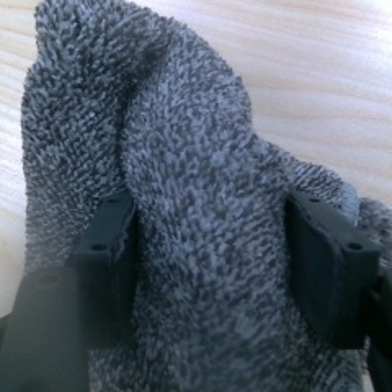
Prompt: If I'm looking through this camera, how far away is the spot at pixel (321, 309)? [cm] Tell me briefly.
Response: Estimated at 7.8 cm.

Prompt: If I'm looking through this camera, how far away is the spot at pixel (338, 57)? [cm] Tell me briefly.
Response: Estimated at 16.4 cm.

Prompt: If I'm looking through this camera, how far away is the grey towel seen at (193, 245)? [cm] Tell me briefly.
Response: Estimated at 8.2 cm.

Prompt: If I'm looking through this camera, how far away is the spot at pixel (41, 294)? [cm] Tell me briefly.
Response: Estimated at 6.3 cm.

